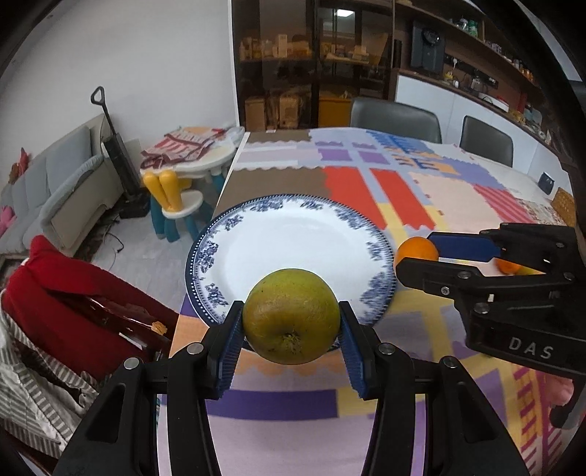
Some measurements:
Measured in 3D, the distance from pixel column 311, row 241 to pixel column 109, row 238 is 1.80m.
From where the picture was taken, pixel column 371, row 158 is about 0.44m away.
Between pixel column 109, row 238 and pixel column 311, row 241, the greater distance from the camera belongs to pixel column 109, row 238.
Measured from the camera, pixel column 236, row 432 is 0.12m away.
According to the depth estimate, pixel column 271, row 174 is 0.37m from the camera.
